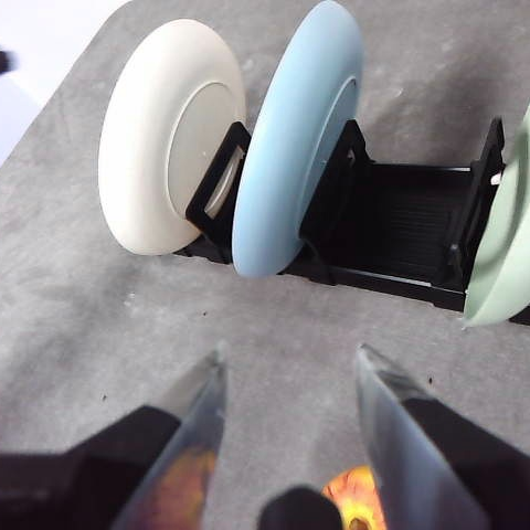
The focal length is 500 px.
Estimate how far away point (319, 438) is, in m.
0.35
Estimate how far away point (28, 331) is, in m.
0.57
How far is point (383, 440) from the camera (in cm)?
10.5
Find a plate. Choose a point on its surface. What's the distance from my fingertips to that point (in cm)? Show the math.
Where the fingertips would meet: at (293, 359), depth ≈ 13.4 cm
Plate: at (178, 98), depth ≈ 36.6 cm
Forward = object depth - fingertip depth = 36.6 - 13.4 = 23.2 cm
Right of the fingertips ≈ -8.4 cm
Down from the fingertips ≈ -14.7 cm
Total distance = √(forward² + right² + down²) = √(23.2² + (-8.4)² + (-14.7)²) = 28.7 cm
